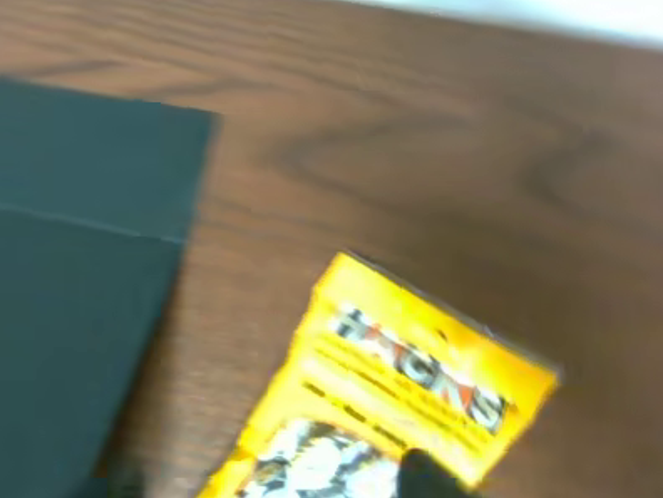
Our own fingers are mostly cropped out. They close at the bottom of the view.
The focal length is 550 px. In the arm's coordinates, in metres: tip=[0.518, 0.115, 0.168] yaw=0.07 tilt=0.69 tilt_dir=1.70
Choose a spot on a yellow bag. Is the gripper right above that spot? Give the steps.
Yellow bag: at (399, 379)
Where the gripper would land: (280, 460)
Offset right in the picture ≈ 0.054 m
Offset up in the picture ≈ 0.035 m
Picture right, in the arm's axes = (cos(yaw), sin(yaw)) = (cos(0.07), sin(0.07)) = (0.998, 0.070)
Picture up, in the arm's axes = (-sin(yaw), cos(yaw)) = (-0.070, 0.998)
Move = offset right × picture right + offset up × picture up = 0.054 × (0.998, 0.070) + 0.035 × (-0.070, 0.998) = (0.051, 0.039) m
Target = tip + move = (0.518, 0.115) + (0.051, 0.039) = (0.569, 0.154) m
Distance to move = √(0.051² + 0.039²) = 0.064 m
Lined up (within 0.02 m)? 0.064 ≥ 0.02, so no
